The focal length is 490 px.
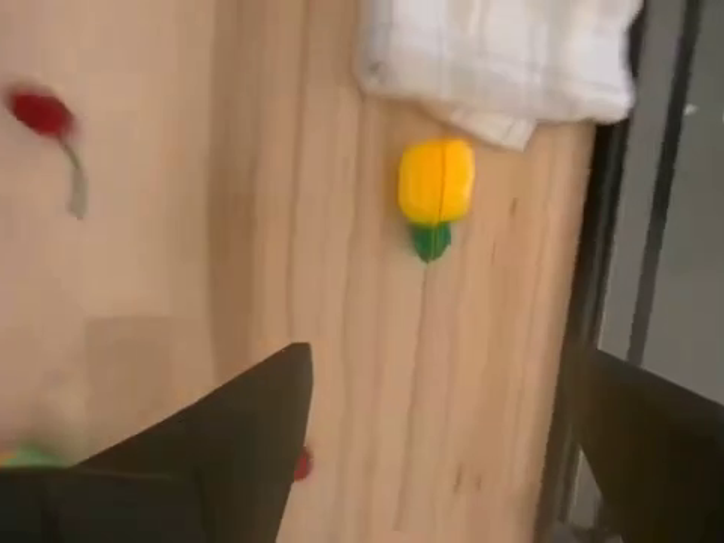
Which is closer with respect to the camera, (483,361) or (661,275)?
(483,361)

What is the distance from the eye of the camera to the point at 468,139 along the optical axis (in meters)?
0.334

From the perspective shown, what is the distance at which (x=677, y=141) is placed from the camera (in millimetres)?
1454

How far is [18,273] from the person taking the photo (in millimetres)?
272

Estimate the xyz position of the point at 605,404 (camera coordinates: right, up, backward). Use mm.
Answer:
(44, -24, -84)

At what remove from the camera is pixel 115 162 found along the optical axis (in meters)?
0.275

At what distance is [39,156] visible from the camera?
26.5cm

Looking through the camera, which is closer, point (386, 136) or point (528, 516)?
point (386, 136)

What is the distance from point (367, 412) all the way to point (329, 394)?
0.033 metres

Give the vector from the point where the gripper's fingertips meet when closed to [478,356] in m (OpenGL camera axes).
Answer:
(0.072, -0.047, -0.263)

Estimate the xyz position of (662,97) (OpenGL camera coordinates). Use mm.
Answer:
(913, 528, -1407)

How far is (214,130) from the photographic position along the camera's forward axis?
287 mm

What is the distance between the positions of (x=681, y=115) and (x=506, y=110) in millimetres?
1489

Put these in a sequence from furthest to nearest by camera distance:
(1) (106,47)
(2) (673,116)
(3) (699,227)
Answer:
(3) (699,227), (2) (673,116), (1) (106,47)

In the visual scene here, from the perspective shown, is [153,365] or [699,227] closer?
[153,365]

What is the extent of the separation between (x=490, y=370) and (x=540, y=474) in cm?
12.0

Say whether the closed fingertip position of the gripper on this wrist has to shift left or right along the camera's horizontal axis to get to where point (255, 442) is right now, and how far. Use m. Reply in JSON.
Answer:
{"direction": "left", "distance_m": 0.035}

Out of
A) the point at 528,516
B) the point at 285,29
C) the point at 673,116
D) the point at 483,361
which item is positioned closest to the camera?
the point at 285,29

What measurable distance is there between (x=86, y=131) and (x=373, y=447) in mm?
270

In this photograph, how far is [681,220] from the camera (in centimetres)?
152.1

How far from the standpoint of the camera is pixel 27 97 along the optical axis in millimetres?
253

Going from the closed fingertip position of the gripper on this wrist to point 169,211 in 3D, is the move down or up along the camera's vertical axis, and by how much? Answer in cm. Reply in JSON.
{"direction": "up", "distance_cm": 5.3}

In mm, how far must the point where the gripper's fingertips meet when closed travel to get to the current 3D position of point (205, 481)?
61

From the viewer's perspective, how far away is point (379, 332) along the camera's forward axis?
34.2 cm

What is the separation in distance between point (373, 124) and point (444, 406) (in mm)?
213

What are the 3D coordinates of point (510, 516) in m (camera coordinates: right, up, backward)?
(0.130, -0.213, -0.413)

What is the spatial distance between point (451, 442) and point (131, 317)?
0.246 metres
